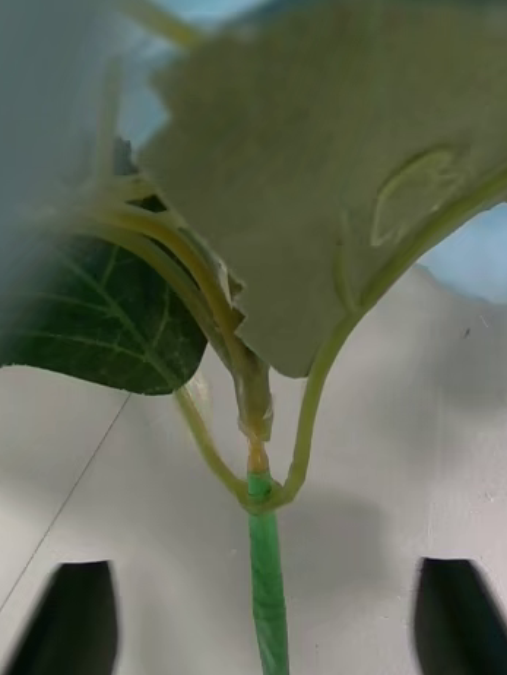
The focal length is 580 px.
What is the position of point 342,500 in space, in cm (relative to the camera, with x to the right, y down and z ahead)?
(1.8, 3.3, 11.9)

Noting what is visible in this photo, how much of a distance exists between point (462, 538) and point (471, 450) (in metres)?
0.02

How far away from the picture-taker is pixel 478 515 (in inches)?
4.51

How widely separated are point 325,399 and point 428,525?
0.03m

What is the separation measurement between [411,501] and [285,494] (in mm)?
25

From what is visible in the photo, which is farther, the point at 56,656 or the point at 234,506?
the point at 234,506

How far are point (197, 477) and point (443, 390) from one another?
5.4 centimetres

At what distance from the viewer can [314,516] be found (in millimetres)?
121

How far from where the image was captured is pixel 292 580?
124 millimetres

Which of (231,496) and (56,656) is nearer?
(56,656)

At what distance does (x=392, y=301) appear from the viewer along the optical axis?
112 millimetres

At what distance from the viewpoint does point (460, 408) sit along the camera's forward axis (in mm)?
112

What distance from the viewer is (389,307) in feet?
0.37

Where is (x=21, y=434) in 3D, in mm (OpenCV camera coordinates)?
(-52, 22, 131)

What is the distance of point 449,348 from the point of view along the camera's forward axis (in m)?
0.11

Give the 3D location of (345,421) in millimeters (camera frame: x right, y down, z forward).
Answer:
(18, 17, 117)

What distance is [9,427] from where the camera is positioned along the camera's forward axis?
0.431 ft

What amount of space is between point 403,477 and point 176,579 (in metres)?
0.05

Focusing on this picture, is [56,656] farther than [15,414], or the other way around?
[15,414]

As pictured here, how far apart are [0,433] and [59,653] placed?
5.9 centimetres

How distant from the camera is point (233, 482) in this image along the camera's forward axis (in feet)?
0.40
